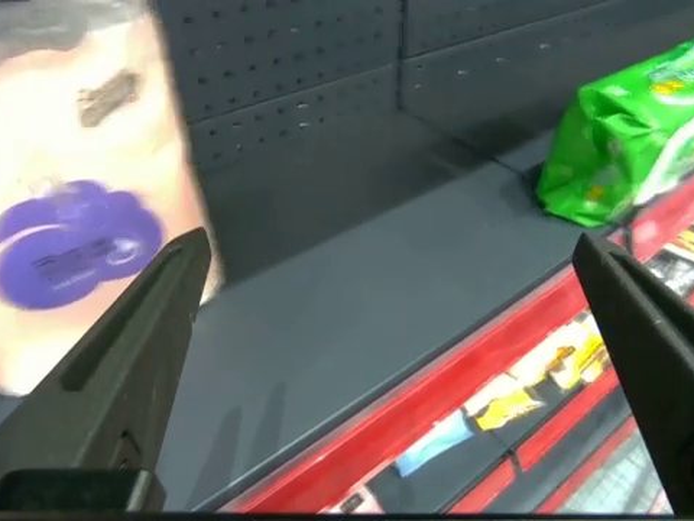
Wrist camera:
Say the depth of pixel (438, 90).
625mm
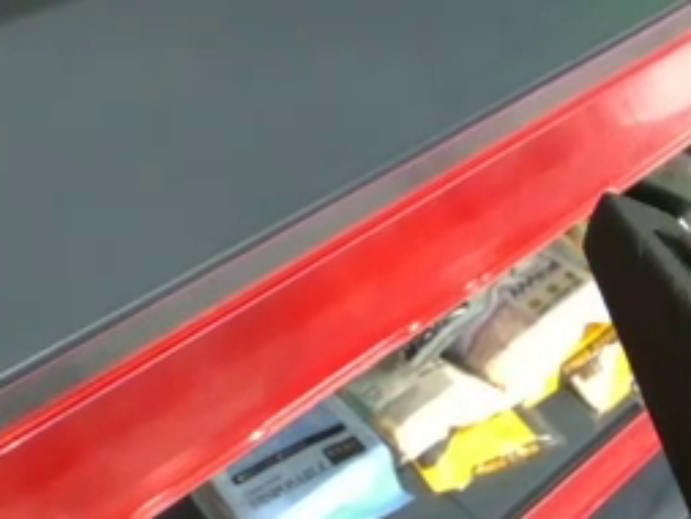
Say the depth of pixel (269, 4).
325mm
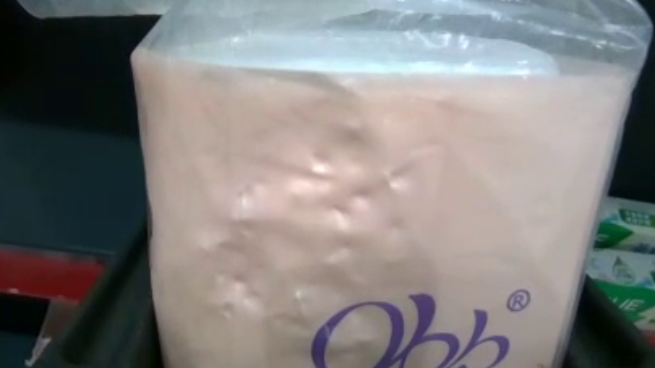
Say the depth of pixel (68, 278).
410mm
